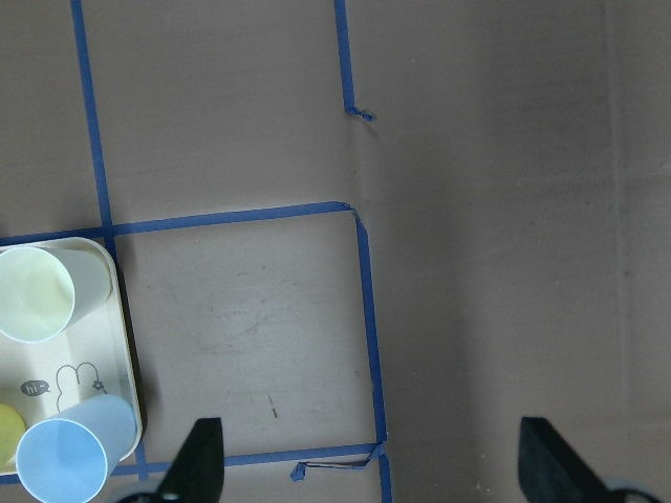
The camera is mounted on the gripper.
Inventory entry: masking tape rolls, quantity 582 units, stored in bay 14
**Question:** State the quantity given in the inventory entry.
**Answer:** 582 units

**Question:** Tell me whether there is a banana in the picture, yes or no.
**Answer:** No, there is no banana in the picture.

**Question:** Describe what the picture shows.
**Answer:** A grey-brown surface is marked with strips of blue tape, with a white tray of cups at the left and dark gripper fingers at the bottom edge.

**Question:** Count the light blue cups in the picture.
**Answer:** There is one light blue cup.

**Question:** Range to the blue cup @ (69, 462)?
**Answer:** 17.7 in

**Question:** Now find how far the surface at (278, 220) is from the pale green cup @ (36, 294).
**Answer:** 9.6 in

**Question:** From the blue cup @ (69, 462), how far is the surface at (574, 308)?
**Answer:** 19.5 in

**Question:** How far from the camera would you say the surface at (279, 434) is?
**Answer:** 19.0 in

